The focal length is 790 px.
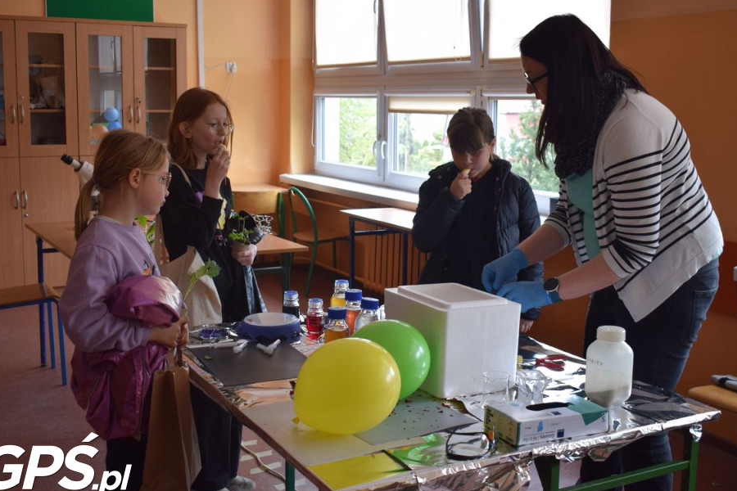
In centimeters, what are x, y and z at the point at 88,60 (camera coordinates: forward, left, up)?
(543, 192, 127)

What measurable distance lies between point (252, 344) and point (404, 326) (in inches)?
20.3

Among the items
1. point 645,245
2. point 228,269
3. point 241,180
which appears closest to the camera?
point 645,245

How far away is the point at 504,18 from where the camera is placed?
4195mm

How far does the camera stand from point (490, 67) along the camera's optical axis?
4358 millimetres

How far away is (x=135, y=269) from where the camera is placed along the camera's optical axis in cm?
181

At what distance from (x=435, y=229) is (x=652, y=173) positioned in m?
1.17

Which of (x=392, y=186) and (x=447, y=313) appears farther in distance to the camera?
(x=392, y=186)

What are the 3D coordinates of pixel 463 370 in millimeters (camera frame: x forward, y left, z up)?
(1591, -192, -253)

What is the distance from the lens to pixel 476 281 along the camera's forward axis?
2.74 m

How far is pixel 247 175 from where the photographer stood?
21.5 ft

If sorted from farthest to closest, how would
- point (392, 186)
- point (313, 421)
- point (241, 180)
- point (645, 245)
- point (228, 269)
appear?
1. point (241, 180)
2. point (392, 186)
3. point (228, 269)
4. point (645, 245)
5. point (313, 421)

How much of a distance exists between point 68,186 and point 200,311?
11.6 ft

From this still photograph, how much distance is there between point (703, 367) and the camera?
3.03m

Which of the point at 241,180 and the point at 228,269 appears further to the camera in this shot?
the point at 241,180

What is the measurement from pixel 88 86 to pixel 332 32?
1851 mm

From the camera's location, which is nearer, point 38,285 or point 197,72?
point 38,285

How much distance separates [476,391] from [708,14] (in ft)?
6.53

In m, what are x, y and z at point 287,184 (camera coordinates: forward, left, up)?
(6.48, 0.66, 0.50)

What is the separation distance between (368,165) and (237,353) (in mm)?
4131

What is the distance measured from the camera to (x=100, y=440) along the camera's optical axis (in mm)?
3051

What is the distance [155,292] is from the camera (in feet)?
5.66

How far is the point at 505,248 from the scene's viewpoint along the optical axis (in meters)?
2.71
